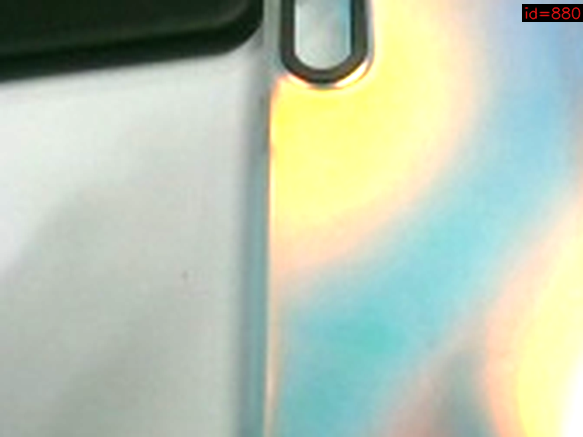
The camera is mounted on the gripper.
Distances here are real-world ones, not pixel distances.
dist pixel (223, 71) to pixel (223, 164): 2.5cm
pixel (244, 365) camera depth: 15.2cm
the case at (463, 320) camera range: 14.7cm
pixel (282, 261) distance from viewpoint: 15.3cm
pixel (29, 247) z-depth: 16.3cm
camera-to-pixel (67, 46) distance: 17.2cm
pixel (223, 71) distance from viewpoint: 17.8cm
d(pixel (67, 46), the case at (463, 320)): 10.6cm
